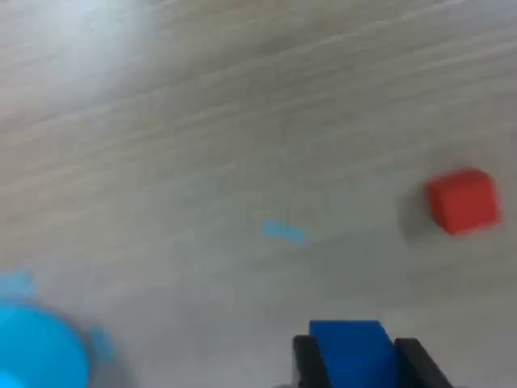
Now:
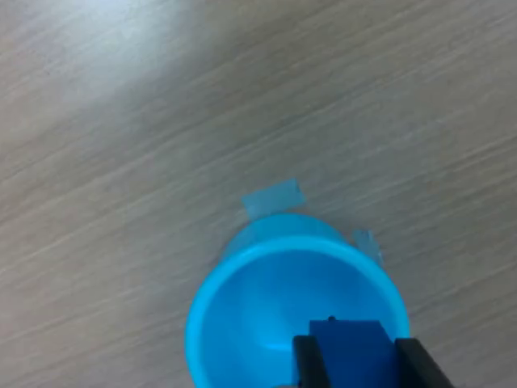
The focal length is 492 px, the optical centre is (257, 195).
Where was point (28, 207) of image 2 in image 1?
out of view
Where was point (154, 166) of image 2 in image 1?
out of view
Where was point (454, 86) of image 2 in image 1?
[189, 209]
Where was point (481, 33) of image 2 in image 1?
[217, 163]
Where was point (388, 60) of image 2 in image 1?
[123, 175]
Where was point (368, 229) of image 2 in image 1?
[100, 333]
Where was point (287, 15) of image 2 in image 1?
[17, 117]
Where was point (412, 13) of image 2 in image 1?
[148, 134]
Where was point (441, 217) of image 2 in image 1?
[173, 331]
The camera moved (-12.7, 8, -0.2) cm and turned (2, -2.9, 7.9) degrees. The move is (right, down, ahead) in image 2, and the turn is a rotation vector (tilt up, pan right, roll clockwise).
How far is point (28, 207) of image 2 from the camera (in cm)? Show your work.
In image 1: out of view, so can't triangulate
Depth: about 28.2 cm
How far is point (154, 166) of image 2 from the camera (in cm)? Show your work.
In image 1: out of view, so can't triangulate
Depth: about 27.7 cm
